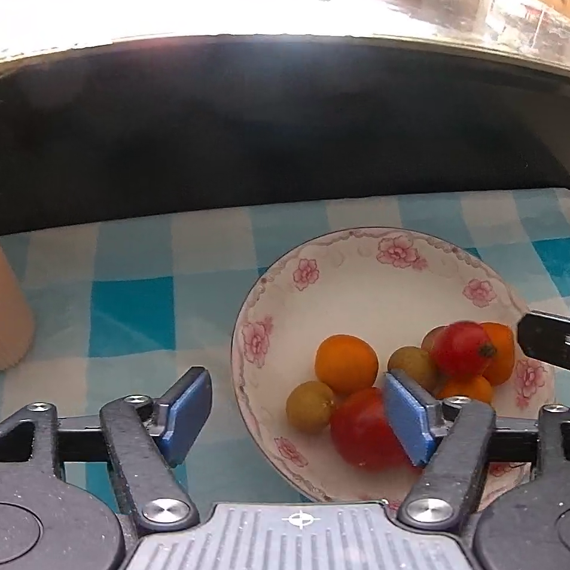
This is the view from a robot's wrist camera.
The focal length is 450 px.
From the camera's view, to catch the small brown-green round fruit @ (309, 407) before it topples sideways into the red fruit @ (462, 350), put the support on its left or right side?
Right.
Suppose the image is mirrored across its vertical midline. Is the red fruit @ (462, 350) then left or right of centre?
Left.
